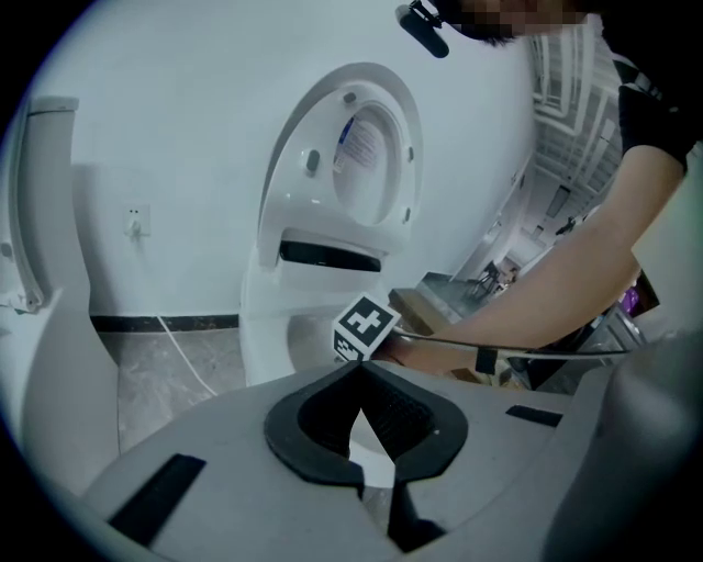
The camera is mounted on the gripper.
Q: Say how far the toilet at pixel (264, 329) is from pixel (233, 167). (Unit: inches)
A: 15.4
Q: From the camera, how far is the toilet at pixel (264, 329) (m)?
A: 0.269
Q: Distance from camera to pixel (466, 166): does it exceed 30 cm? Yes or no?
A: Yes.
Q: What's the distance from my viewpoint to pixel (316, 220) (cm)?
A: 29.5
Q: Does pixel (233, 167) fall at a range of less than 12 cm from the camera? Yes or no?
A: No.
